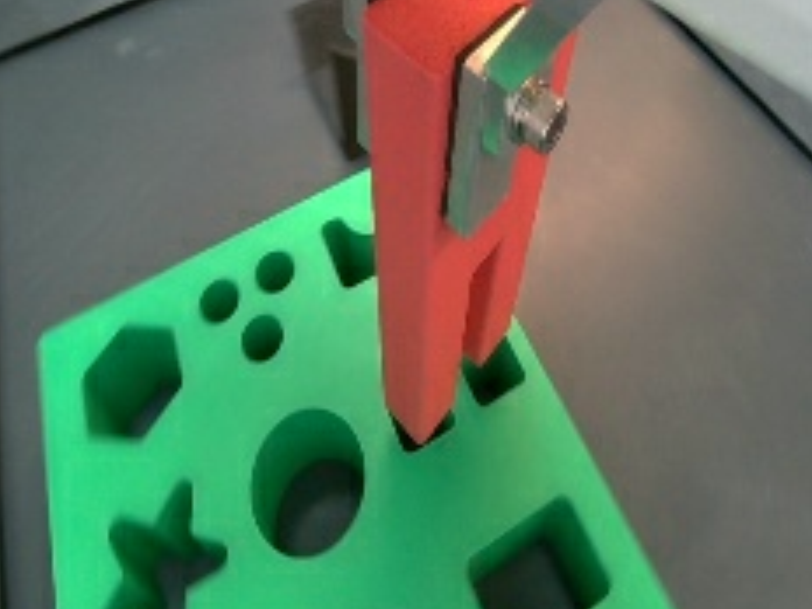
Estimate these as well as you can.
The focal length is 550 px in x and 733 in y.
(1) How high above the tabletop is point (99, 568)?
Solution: Around 0.048 meters.
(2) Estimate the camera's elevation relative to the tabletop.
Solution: Around 0.290 meters.
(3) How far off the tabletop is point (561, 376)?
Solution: Around 0.000 meters.
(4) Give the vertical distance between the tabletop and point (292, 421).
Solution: Around 0.043 meters.
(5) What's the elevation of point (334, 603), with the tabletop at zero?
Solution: Around 0.048 meters.
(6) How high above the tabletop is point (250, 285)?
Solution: Around 0.048 meters.
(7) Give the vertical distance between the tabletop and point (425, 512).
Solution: Around 0.049 meters.
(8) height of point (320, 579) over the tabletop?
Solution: Around 0.049 meters.
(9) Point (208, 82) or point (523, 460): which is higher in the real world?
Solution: Point (523, 460).
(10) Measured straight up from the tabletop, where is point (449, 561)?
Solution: Around 0.049 meters.
